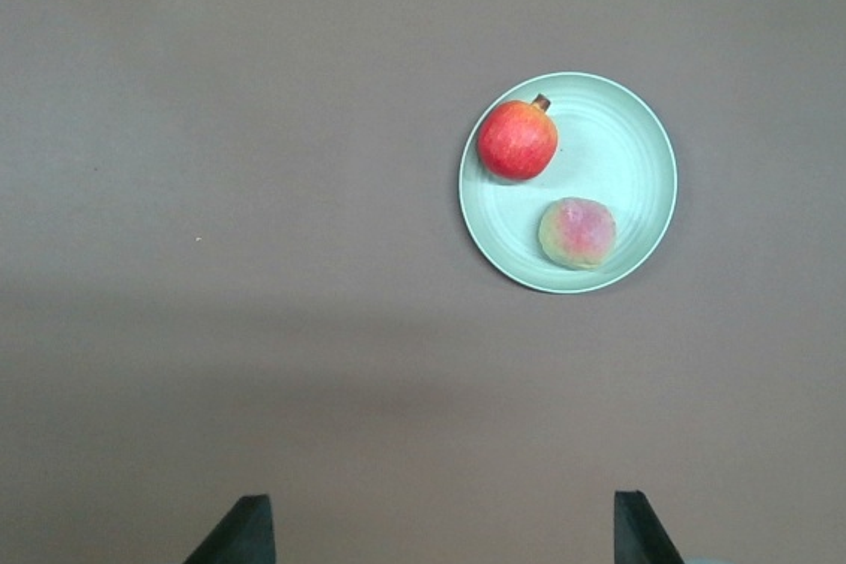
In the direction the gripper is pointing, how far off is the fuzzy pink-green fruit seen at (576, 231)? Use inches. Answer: 15.7 inches
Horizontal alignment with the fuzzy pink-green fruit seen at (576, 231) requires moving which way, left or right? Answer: right
